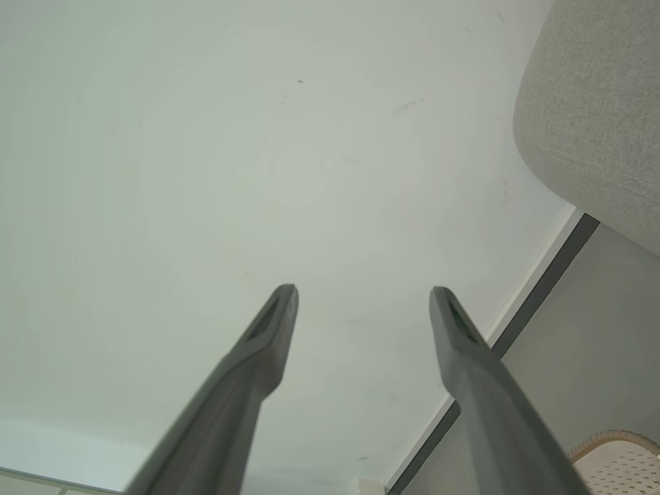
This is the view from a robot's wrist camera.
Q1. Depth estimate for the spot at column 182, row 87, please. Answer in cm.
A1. ~54.6 centimeters

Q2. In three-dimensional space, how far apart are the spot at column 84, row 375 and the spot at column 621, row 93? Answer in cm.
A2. ~109.6 centimeters

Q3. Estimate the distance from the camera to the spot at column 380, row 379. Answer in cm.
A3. ~79.6 centimeters

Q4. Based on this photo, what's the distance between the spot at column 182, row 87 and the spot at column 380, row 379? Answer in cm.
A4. ~71.1 centimeters

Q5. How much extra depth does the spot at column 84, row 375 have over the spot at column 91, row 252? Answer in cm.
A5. ~15.1 centimeters

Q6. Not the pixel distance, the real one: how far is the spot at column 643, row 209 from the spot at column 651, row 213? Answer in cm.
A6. ~0.7 centimeters

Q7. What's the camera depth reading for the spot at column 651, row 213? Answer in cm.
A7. ~20.4 centimeters

